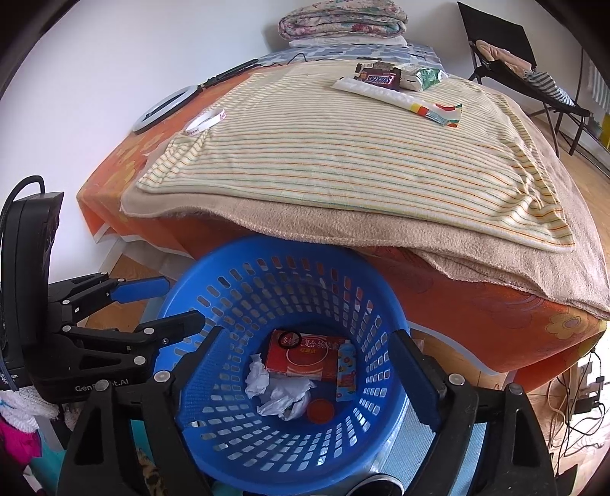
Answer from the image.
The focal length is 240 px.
Question: Find the depth of the red box located at column 301, row 356. Measure in centimeters.
Answer: 38.3 centimetres.

Question: Can you tell if the red cap located at column 320, row 411 is more than 20 centimetres away from the camera? (yes/no)
Answer: Yes.

Question: Let me know how far beyond the long wrapper located at column 400, row 100 the small tube located at column 346, row 371 sits along the viewing direction. Measure in centimeters.
Answer: 12.4 centimetres.

Question: Can you tell how far the bed located at column 476, row 305 is from the camera, in centimeters?
Answer: 17.3 centimetres.

Question: distance camera the striped blanket located at column 343, row 152
Measure in centimeters.
Answer: 20.0 centimetres.

Question: Depth check: which is nearer the camera, the point at column 271, row 410 or the point at column 491, row 284?
Answer: The point at column 491, row 284.

